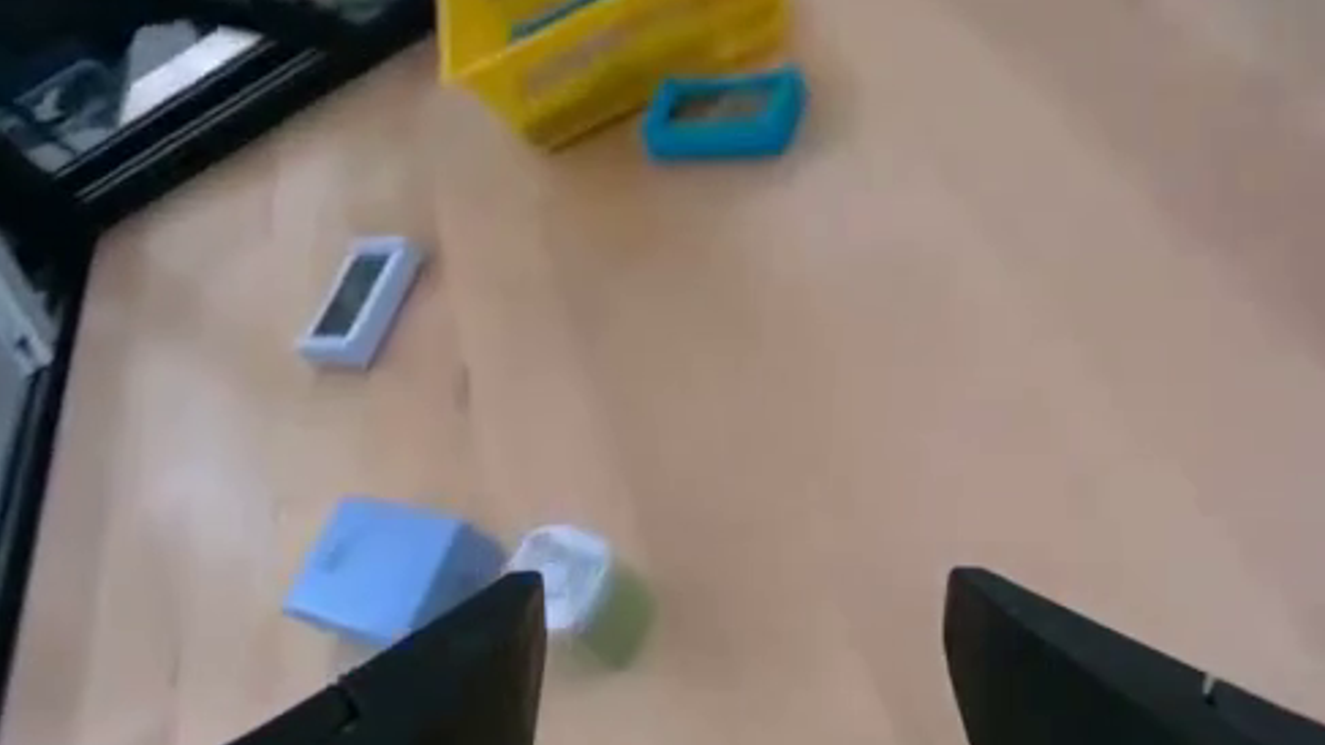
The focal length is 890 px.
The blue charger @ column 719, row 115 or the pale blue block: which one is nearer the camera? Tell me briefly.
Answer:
The pale blue block is nearer the lens.
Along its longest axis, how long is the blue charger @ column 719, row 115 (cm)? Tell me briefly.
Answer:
It's about 6.6 centimetres long.
